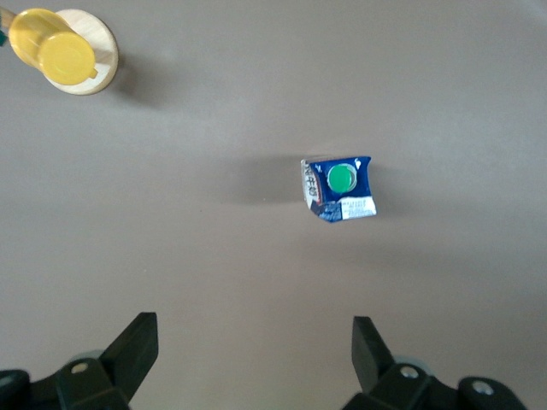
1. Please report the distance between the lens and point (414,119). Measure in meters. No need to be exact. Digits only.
0.55
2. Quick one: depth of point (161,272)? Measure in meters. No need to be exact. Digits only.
0.61
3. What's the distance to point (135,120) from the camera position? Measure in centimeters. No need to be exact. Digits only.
56
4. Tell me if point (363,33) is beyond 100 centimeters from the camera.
No
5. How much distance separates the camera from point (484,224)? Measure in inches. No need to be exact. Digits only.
23
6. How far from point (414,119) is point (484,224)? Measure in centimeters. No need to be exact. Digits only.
23
